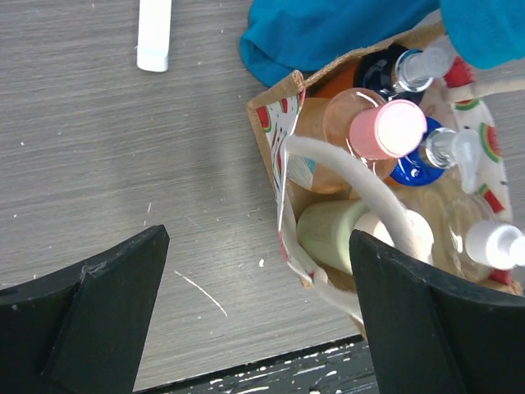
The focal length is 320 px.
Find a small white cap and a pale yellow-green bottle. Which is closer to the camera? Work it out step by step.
Small white cap: pixel (495, 244), depth ≈ 20.8 cm
Pale yellow-green bottle: pixel (326, 223), depth ≈ 27.5 cm
Depths: 20.8 < 27.5
Closer: small white cap
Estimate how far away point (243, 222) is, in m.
0.361
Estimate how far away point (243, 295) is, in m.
0.368
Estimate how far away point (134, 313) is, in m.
0.112
